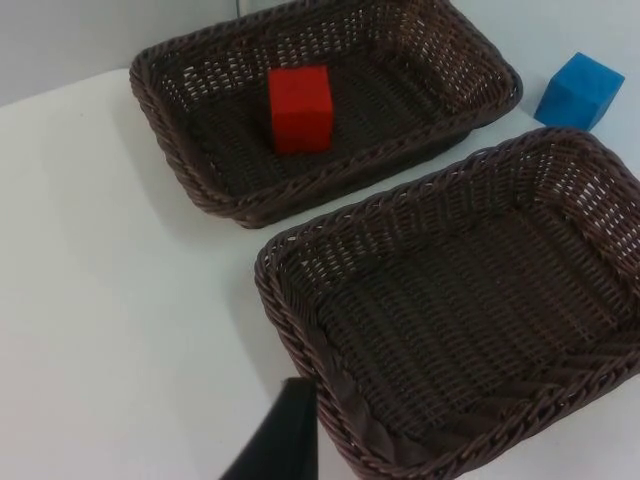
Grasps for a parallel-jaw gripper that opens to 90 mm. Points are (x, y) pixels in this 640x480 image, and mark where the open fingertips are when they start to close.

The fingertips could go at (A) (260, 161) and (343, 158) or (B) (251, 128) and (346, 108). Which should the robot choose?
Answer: B

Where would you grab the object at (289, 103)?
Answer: [[257, 119], [340, 112]]

